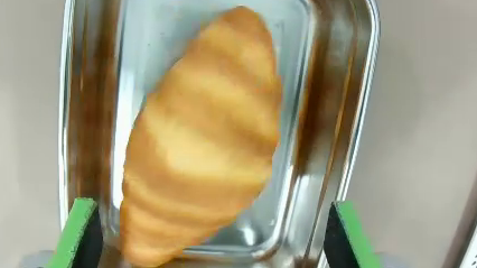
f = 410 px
Before I do anything, I need to know how wide the bread is. In inches, please.
2.5
Please tell me the depth of the bread as seen from the camera. In inches, please.
6.7
